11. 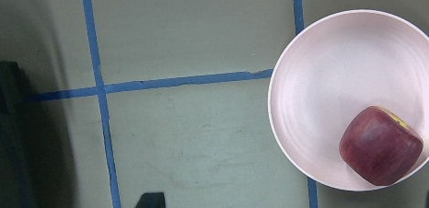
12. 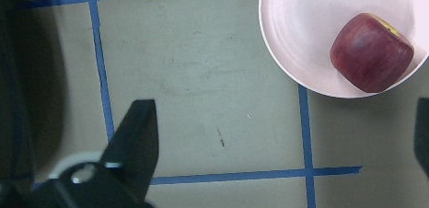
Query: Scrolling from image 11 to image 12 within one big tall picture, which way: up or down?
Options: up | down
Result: down
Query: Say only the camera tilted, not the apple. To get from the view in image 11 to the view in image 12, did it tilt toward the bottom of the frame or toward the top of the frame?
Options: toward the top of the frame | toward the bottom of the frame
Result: toward the bottom of the frame
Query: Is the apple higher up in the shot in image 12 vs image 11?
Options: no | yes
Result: yes
